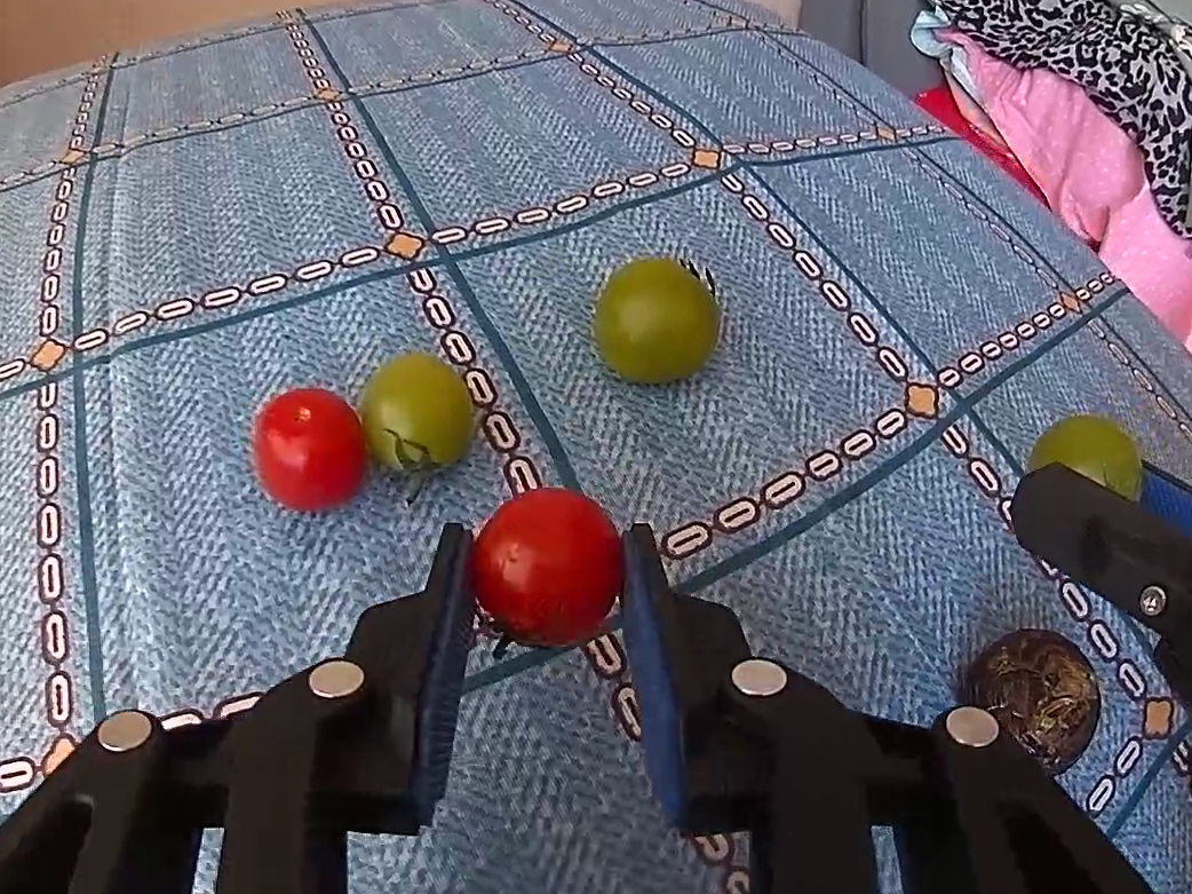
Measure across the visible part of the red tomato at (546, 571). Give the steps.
Actual span ≈ 2.7 cm
Edges: (546, 488), (546, 647)
Apparent span = 647 - 488 = 159 px
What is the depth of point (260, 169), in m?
0.257
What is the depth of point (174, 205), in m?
0.237
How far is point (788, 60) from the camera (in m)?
0.361
